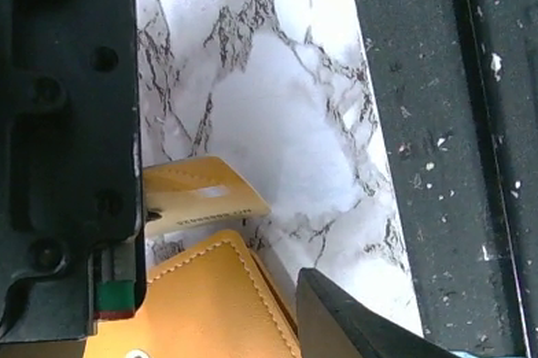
**lateral offset of the yellowish-gold credit card from the gripper fingers? I need it in m.**
0.002 m to the right

**How far from the camera would you say the yellowish-gold credit card is? I need it in m.**
0.145 m

